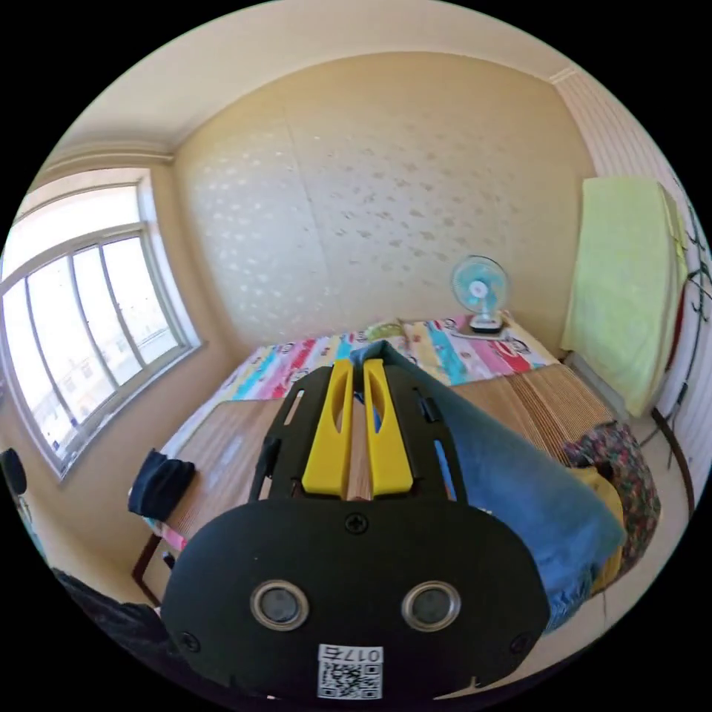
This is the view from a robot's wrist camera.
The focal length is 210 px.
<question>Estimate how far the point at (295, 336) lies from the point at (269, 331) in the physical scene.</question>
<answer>26.2cm</answer>
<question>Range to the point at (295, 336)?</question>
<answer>175.7cm</answer>
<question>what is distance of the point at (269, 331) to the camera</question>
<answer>177.8cm</answer>
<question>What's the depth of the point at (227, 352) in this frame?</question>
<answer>188.3cm</answer>
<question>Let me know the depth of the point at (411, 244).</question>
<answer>127.3cm</answer>
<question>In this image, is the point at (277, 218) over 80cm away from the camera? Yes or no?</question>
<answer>Yes</answer>
